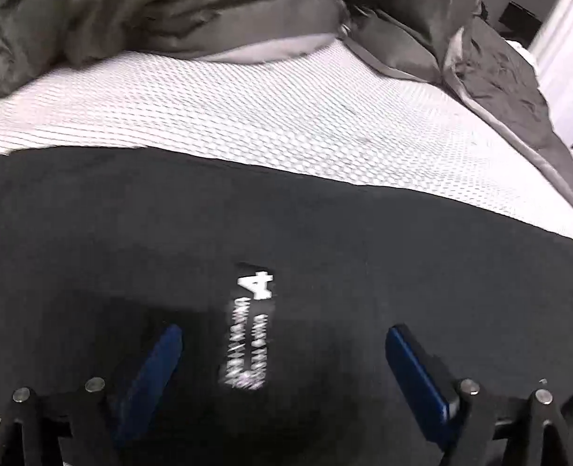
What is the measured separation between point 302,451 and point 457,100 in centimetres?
62.3

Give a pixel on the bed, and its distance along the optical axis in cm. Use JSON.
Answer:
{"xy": [243, 110], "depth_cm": 27.5}

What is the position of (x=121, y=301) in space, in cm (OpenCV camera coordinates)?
(-9.5, 3.8, 14.4)

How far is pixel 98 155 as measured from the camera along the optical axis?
20.0 cm

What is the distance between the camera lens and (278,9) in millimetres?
326

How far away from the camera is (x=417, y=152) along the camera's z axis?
310 millimetres

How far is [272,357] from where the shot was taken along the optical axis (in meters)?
0.150

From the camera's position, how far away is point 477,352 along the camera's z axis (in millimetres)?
173

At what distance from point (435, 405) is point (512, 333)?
201mm

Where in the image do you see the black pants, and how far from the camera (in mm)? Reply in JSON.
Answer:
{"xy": [337, 252], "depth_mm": 199}

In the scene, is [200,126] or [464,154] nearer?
[200,126]

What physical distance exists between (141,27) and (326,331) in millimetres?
384

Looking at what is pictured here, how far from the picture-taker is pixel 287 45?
353 millimetres

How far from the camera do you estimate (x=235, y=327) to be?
0.154 m

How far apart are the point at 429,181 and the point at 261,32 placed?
28.6 cm

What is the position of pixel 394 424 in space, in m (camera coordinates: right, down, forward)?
(0.066, 0.114, 0.139)

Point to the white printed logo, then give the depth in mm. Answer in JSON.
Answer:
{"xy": [251, 327], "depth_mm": 156}

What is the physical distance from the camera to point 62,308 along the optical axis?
130mm

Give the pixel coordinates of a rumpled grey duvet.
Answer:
[149, 12]

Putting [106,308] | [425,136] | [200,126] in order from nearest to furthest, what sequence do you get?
[106,308], [200,126], [425,136]

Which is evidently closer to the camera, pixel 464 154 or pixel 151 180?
pixel 151 180
